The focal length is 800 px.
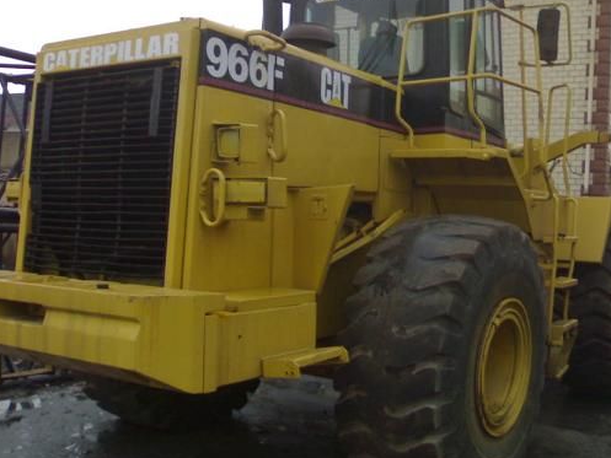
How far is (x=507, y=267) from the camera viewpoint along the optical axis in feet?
13.8

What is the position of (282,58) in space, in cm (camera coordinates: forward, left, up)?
(419, 12, 90)

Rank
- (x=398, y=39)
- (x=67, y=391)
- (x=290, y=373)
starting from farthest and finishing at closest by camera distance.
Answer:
(x=67, y=391) → (x=398, y=39) → (x=290, y=373)

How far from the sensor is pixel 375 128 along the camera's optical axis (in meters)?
4.78

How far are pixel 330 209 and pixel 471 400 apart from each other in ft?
3.91

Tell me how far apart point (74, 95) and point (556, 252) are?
3.47 metres

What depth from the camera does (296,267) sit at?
418cm

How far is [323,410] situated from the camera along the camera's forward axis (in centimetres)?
594

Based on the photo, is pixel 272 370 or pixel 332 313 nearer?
pixel 272 370

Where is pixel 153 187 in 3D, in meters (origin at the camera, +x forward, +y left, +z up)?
(3.88, 0.73, 0.20)

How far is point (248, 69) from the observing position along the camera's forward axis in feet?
13.1

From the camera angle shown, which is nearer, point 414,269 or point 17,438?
point 414,269

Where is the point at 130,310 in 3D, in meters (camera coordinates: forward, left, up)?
(3.23, 0.70, -0.32)

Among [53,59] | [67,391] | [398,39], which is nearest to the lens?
[53,59]

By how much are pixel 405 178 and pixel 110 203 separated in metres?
1.88

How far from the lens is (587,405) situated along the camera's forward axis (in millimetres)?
6179

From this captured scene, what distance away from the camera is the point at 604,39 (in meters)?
11.6

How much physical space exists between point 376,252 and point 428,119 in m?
1.28

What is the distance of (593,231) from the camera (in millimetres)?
6159

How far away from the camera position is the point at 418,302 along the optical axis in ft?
12.3

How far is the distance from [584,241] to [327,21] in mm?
2603

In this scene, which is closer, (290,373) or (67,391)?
(290,373)

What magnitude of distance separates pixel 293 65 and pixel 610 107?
8.79 meters
